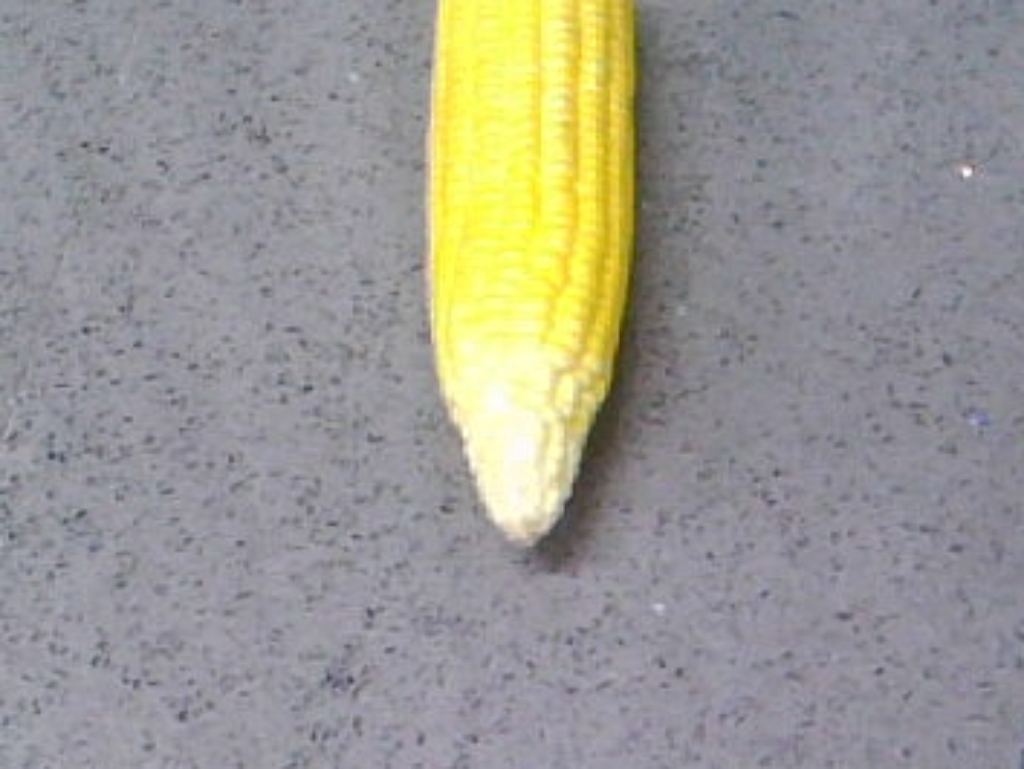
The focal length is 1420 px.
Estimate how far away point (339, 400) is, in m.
0.328
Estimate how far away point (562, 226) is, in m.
0.301
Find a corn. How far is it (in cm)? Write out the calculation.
Pixel: (533, 36)
Opposite edges: (428, 210), (630, 214)
Span in the image = √((630 - 428)² + (214 - 210)²) = 202 px
Actual span ≈ 4.5 cm
Depth = focal length × actual span / span in the image = 1420 × 4.5 / 202 = 31.6 cm
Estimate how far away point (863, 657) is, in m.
0.289
